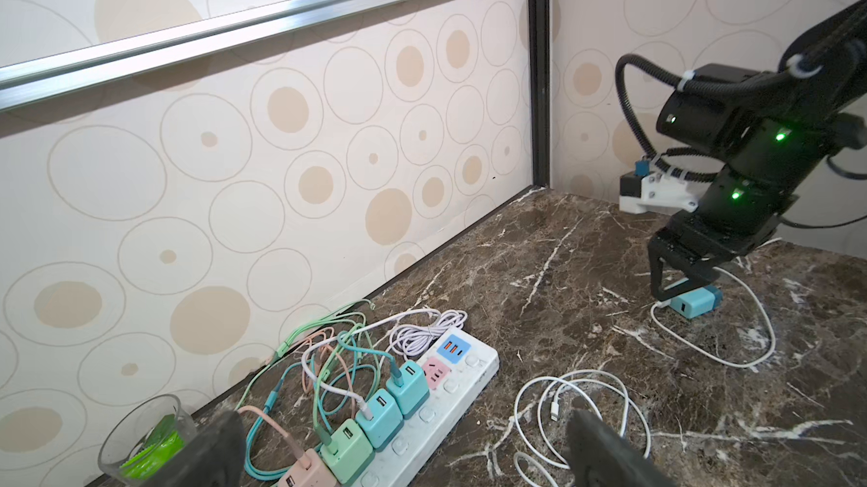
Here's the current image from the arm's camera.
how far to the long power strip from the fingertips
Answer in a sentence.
The distance from the fingertips to the long power strip is 28.6cm.
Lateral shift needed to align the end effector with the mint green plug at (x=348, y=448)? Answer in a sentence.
Compared with the fingertips, the mint green plug at (x=348, y=448) sits off to the side by 5.6cm to the left.
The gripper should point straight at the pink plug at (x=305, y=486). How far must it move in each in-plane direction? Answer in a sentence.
To aim the arm at the pink plug at (x=305, y=486), jog it 9.2cm to the left and 22.7cm down.
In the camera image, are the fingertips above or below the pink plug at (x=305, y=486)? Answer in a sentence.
In the camera image, the fingertips are above the pink plug at (x=305, y=486).
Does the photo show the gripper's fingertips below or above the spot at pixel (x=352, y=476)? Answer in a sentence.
In the photo, the gripper's fingertips are above the spot at pixel (x=352, y=476).
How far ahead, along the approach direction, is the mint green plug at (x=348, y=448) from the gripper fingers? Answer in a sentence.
Along where the gripper points, the separation between its tips and the mint green plug at (x=348, y=448) is 13.2cm.
